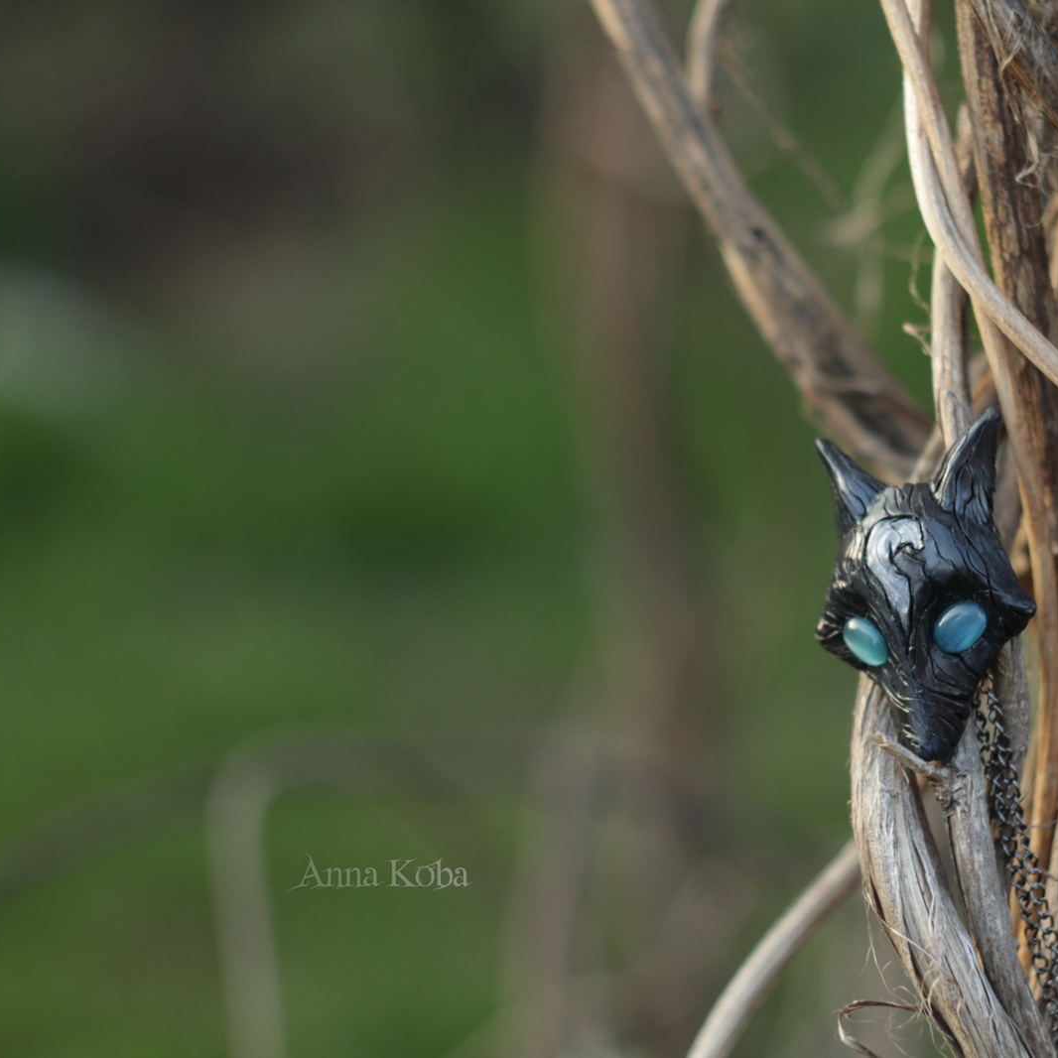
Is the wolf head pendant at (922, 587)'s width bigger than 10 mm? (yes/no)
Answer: Yes
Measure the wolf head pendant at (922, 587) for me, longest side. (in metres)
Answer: 0.047 m
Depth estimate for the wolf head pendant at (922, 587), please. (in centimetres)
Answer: 22.7 cm
